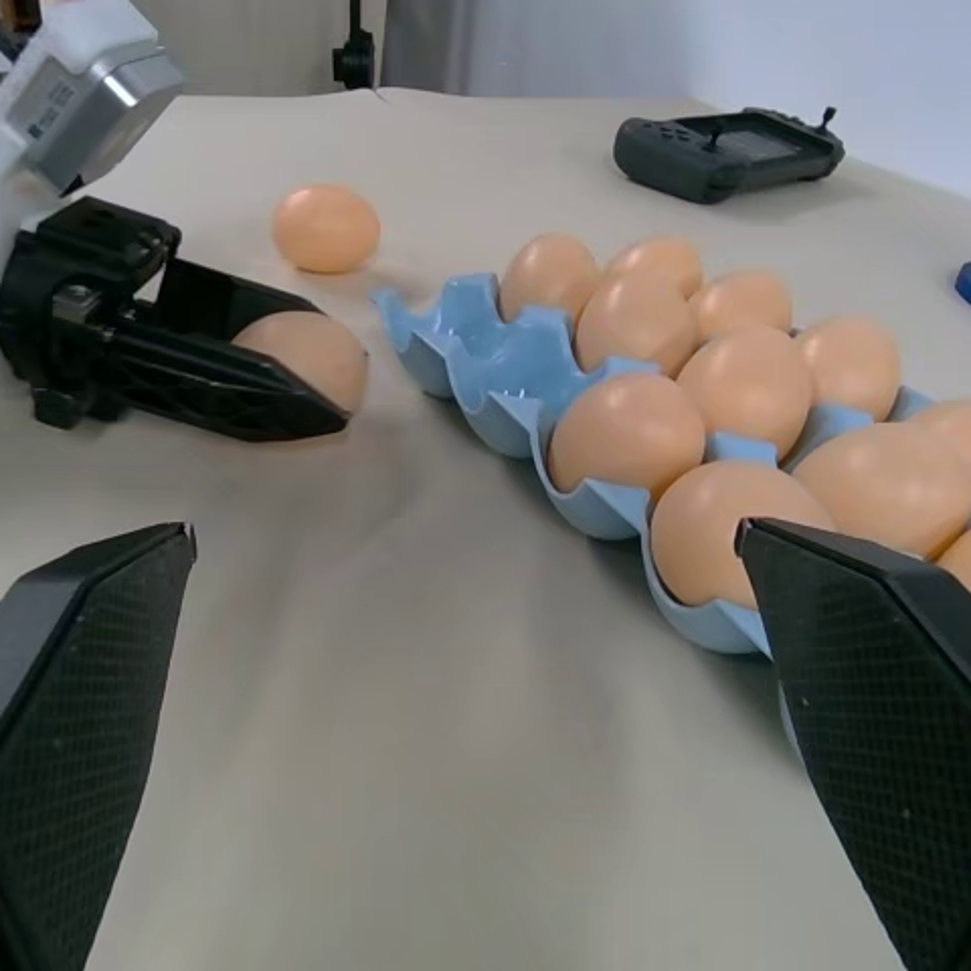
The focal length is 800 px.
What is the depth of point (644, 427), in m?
0.222
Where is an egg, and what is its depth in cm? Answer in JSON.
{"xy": [698, 514], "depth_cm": 19.8}
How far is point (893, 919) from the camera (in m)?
0.072
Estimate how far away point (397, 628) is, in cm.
20.9
